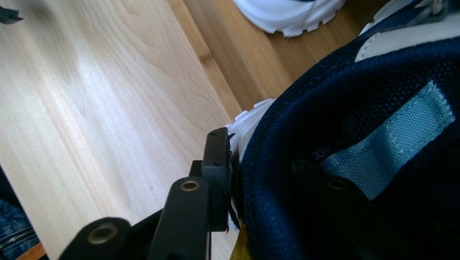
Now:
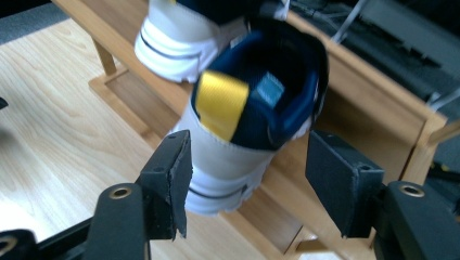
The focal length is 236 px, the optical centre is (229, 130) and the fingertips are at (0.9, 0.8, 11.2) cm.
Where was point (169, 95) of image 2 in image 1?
[248, 49]
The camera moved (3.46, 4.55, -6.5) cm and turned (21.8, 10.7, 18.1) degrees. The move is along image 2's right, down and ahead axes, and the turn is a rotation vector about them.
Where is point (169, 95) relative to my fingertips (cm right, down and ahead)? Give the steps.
Match in image 1: (248, 49)
Lens distortion: small
With the camera's turn undone = (248, 49) rotated by (-21.8, -10.7, -18.1) degrees = (193, 145)
Shift in y = 145 − 95 = 50 px
Pixels from centre = 145 − 130 = 15 px
Depth = (focal length × move down − pixels from centre × move ahead) ÷ shift = (236 × 4.55 − 15 × (-6.5)) ÷ 50 = (1073.8 − (-97.5)) ÷ 50 = 1171.3 ÷ 50 = 23.4 cm
Right of the camera = (x − centre x) × depth ÷ focal length = (169 − 229) × 23.4 ÷ 236 = -5.9 cm
Down from the camera = (y − centre y) × depth ÷ focal length = (95 − 130) × 23.4 ÷ 236 = -3.5 cm
From the fingertips = (right, down, depth) − fingertips = (-5.9, -3.5, 23.4) − (0.9, 0.8, 11.2) = (-6.8, -4.3, 12.2) cm
If I closed now, would that point be between the fingertips? no
